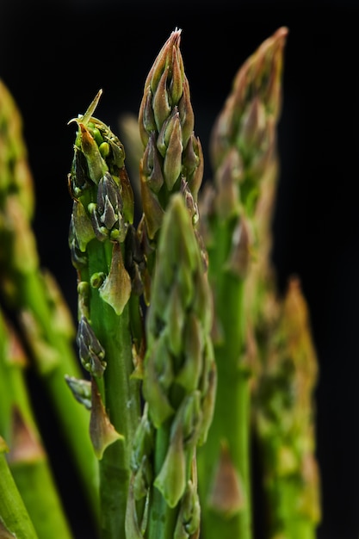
To grasp the asparagus bud at 168,136, the gripper must open about 12 millimeters.
The camera depth at the asparagus bud at 168,136 is 218 millimeters.
